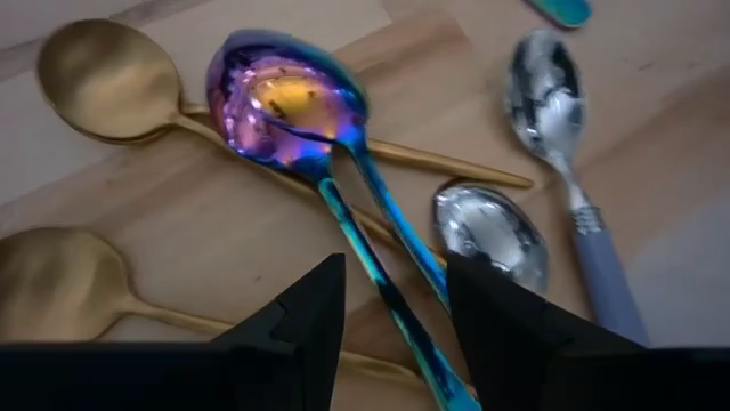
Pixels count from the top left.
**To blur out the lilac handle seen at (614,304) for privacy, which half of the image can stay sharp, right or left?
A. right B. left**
B. left

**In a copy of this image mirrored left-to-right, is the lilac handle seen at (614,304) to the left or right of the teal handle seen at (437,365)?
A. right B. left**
B. left

